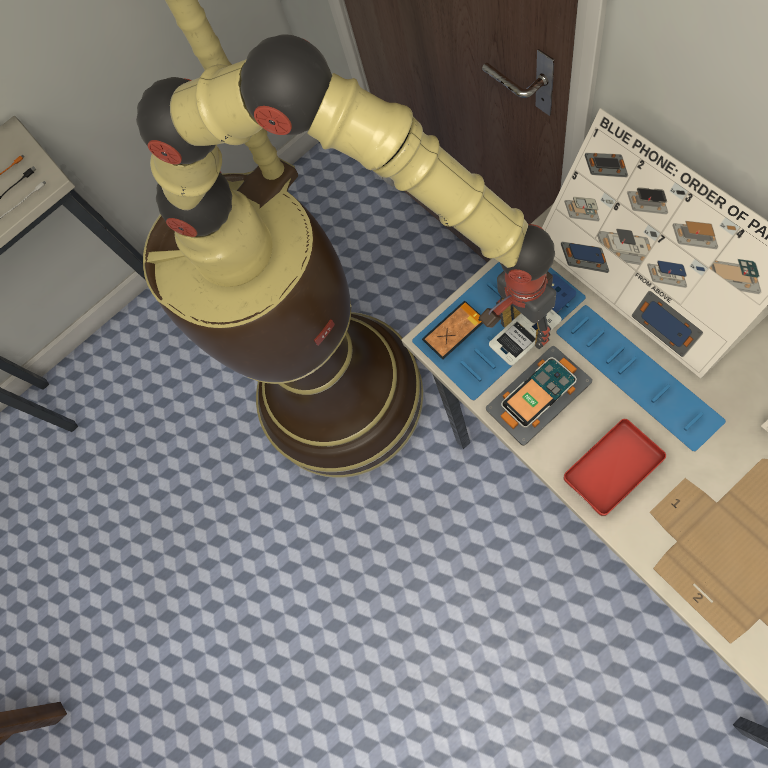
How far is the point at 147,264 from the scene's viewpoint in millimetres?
1357

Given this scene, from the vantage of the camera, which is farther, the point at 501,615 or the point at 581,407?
the point at 501,615

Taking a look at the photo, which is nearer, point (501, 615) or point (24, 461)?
point (501, 615)

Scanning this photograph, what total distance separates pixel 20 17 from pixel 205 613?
174.0 cm

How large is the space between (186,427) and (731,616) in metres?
1.801

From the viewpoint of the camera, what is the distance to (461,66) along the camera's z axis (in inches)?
60.43

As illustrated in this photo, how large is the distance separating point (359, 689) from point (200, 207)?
1483mm

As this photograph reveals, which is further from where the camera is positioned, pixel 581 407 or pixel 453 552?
pixel 453 552

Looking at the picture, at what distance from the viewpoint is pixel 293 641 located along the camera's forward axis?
2043 mm

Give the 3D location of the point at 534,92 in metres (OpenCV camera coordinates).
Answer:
(0.295, -0.572, 1.310)

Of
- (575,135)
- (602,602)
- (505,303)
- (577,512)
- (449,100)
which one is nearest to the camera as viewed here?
(505,303)

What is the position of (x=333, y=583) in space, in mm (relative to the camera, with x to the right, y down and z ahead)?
(-157, 621, 2078)

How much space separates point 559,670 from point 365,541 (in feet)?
2.204

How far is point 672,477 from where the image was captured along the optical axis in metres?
1.184

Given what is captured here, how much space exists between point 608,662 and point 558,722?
0.214 metres

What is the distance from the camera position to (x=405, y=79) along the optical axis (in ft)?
5.951

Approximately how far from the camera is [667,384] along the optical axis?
1238 mm

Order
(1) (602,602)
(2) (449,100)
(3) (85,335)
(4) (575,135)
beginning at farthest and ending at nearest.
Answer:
(3) (85,335) > (1) (602,602) > (2) (449,100) > (4) (575,135)

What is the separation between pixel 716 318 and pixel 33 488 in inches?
89.02

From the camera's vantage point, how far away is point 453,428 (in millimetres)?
1960

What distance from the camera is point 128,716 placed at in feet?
6.767

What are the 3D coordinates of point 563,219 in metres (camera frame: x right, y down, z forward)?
(0.351, -0.321, 1.304)

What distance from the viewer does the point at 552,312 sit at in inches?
50.00
